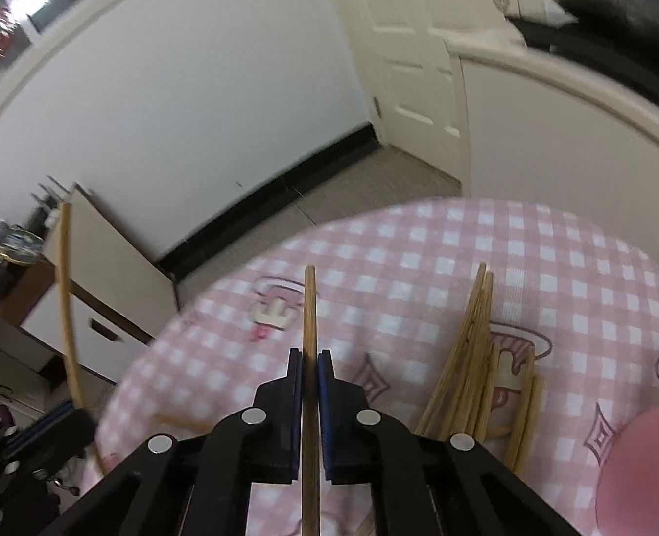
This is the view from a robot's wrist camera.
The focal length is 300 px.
The estimated depth of the surface at (x=446, y=186) from the camera is 1.23 m.
The z-distance from the camera to the surface at (x=155, y=101) is 0.96 m.
The distance from the camera to the surface at (x=153, y=417) is 0.18 m.
Between the surface at (x=471, y=201) and the surface at (x=420, y=174), the more distant from the lens is the surface at (x=420, y=174).
The vector from the surface at (x=420, y=174) to the surface at (x=471, y=201) has a length of 1.21 m.
From the viewpoint of this photo, the surface at (x=336, y=84) is 1.30 m away.
From where the picture was taken, the surface at (x=300, y=126) is about 1.37 m away.
